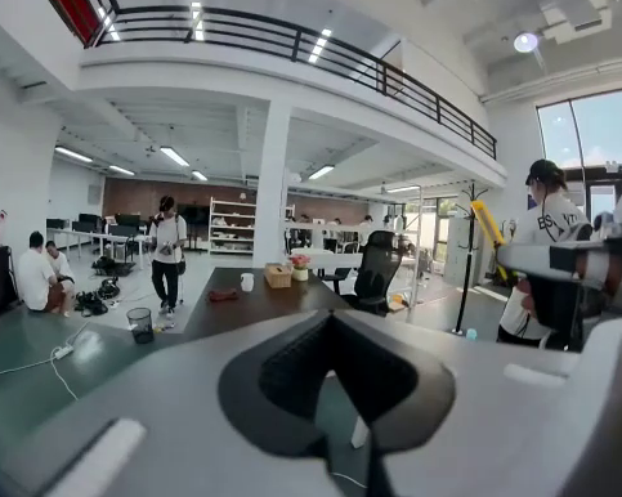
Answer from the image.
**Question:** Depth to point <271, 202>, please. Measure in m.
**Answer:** About 1.64 metres

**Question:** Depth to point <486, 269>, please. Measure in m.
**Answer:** About 3.72 metres

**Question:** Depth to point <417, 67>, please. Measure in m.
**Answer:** About 2.32 metres

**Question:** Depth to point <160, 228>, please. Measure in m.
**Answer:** About 2.30 metres

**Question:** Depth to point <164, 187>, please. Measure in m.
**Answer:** About 4.61 metres

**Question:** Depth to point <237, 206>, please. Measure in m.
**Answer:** About 5.02 metres

